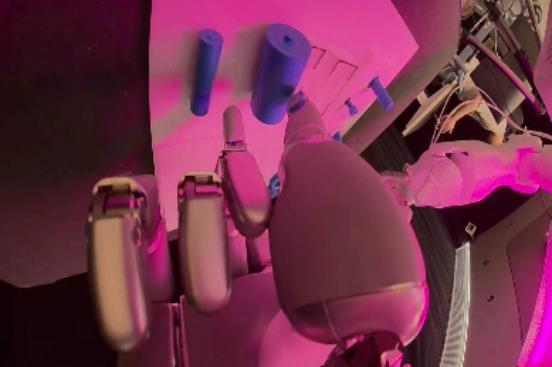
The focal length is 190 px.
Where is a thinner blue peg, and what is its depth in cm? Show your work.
Position in the image: (203, 71)
Edge pixels: (201, 116), (211, 30)
Size in pixels = sqrt((211 - 201)^2 + (116 - 30)^2) = 87 px
Real size: about 5.0 cm
Depth = focal length * real size / size in pixels = 190 * 5.0 / 87 = 10.9 cm
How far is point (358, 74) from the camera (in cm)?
22.8
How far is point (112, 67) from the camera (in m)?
0.083
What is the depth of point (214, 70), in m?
0.109
